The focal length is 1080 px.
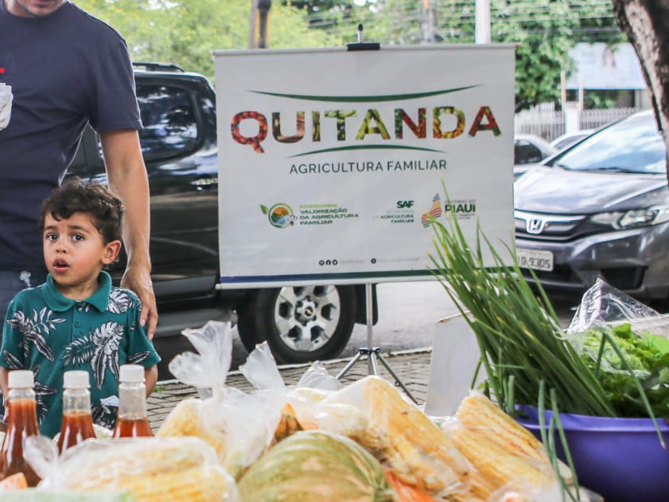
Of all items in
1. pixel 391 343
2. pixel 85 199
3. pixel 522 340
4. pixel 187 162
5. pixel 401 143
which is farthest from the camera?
pixel 391 343

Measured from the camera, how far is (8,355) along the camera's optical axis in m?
2.75

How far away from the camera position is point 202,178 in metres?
6.99

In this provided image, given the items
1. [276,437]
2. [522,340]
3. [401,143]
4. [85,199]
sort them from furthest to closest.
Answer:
[401,143], [85,199], [522,340], [276,437]

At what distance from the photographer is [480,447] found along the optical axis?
6.36 feet

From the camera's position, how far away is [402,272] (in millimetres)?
5868

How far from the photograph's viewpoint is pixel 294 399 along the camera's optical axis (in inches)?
75.4

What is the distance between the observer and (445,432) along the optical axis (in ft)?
6.52

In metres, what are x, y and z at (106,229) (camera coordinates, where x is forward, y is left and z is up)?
(2.95, 0.63, 0.06)

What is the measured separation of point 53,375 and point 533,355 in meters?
1.28

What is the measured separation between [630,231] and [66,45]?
6.95 m

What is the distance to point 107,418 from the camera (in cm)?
274

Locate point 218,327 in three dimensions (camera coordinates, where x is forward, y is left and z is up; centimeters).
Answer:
(216, 23, -15)

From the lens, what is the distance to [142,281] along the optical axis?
3.10 m

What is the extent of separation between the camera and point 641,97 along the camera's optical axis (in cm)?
5311

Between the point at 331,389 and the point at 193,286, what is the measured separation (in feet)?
16.3

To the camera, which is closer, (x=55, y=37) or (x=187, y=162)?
(x=55, y=37)

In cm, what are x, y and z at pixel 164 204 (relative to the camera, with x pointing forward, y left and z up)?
(684, 108, 30)

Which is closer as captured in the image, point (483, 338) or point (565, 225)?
point (483, 338)

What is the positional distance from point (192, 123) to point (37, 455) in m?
5.69

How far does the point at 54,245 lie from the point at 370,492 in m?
1.52

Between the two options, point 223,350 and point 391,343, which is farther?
point 391,343

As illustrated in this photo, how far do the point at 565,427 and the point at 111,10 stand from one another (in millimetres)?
35129
